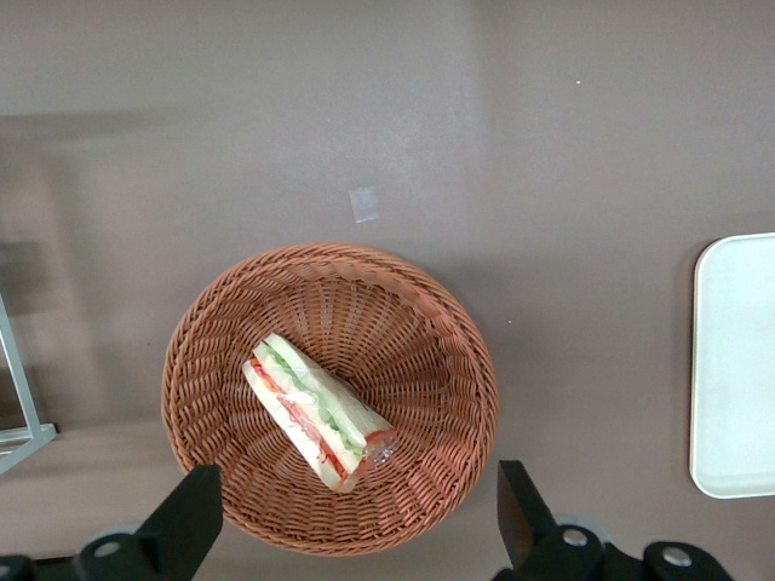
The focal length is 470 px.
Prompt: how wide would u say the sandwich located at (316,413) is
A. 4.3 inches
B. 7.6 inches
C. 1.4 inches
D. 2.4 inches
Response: D. 2.4 inches

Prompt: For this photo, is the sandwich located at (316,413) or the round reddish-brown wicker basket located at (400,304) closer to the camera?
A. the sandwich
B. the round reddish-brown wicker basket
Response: A. the sandwich

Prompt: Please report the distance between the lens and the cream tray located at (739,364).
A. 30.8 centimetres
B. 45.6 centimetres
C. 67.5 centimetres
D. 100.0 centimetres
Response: B. 45.6 centimetres

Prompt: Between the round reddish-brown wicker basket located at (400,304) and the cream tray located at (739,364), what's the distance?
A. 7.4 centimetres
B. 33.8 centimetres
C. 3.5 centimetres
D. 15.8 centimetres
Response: B. 33.8 centimetres

